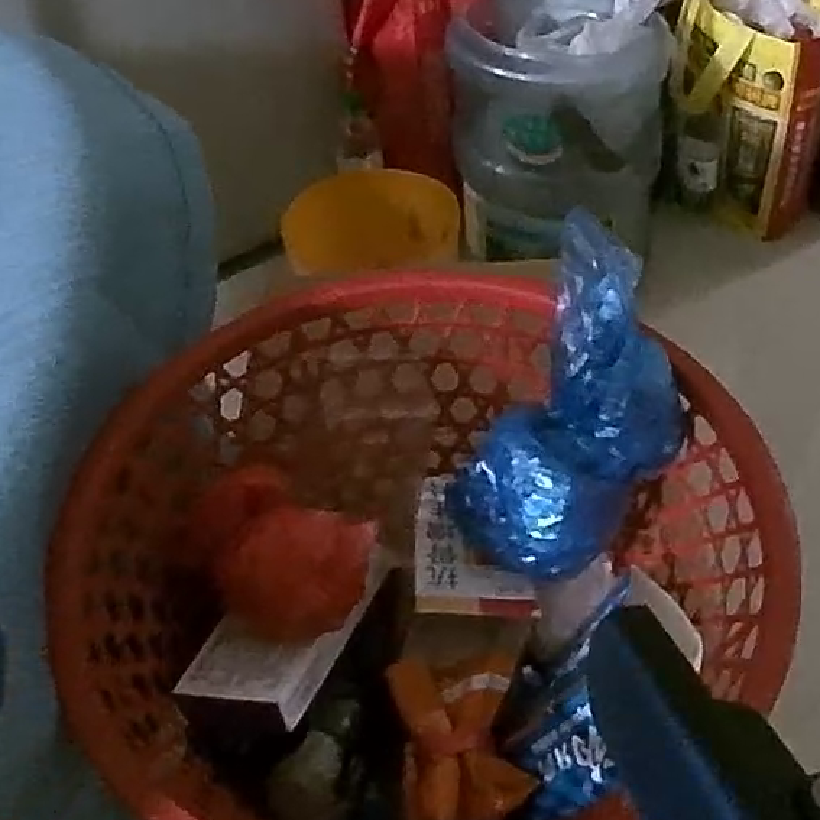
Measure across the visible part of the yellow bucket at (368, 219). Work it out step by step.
Real size ≈ 19.5 cm
Edges: (280, 226), (458, 207)
Apparent size = √((458 − 280)² + (226 − 207)²) = 179 px
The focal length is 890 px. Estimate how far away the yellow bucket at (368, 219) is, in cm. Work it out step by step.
Distance = focal length × real size ÷ apparent size = 890 × 19.5 ÷ 179 = 97.0 cm
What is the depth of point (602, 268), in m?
0.289
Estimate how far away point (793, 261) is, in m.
1.108
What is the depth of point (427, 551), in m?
0.346
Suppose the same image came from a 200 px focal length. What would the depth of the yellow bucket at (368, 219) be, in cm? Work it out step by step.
Distance = focal length × real size ÷ apparent size = 200 × 19.5 ÷ 179 = 21.8 cm
